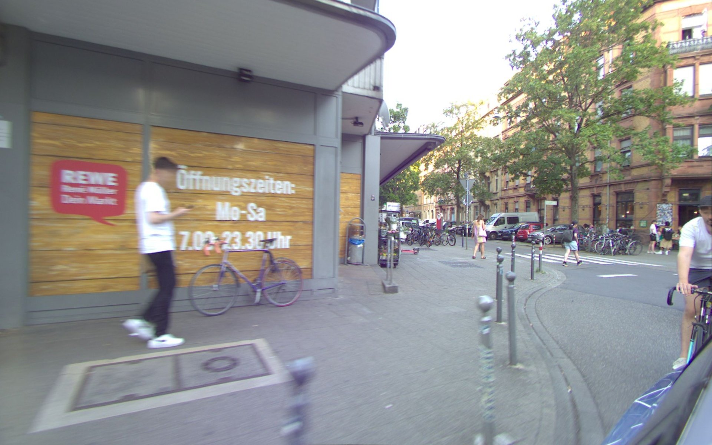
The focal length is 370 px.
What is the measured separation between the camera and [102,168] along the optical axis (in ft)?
15.5

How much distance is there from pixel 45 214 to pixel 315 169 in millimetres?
3575

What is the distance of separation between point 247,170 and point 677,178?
28.9 meters

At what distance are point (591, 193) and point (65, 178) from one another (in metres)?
34.8

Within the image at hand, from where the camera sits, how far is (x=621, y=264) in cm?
1283

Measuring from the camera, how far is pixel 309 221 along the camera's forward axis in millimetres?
6063

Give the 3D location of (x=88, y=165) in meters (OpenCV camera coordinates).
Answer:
(-3.33, -0.64, 4.66)

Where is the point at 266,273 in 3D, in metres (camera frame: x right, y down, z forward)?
(-1.28, 0.80, 5.57)

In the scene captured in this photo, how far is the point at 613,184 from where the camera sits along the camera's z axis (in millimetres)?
27940

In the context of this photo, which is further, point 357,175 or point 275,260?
point 357,175

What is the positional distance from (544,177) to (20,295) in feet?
95.8

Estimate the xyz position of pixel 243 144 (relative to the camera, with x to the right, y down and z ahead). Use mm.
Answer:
(-1631, -1071, 5547)

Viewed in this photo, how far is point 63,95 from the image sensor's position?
4.51 m

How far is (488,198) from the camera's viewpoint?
49.3 meters

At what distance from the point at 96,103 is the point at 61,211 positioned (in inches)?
53.9

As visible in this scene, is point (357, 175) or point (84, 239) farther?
point (357, 175)

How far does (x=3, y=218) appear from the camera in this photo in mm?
4196

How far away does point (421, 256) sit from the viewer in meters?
13.5

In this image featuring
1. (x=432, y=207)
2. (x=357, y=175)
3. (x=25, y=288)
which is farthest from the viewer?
(x=432, y=207)

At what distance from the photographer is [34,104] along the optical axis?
14.4 ft

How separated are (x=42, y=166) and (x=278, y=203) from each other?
9.66 feet

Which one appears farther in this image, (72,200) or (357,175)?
(357,175)

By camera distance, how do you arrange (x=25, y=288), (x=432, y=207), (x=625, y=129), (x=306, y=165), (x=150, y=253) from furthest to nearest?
(x=432, y=207) > (x=625, y=129) > (x=306, y=165) > (x=25, y=288) > (x=150, y=253)
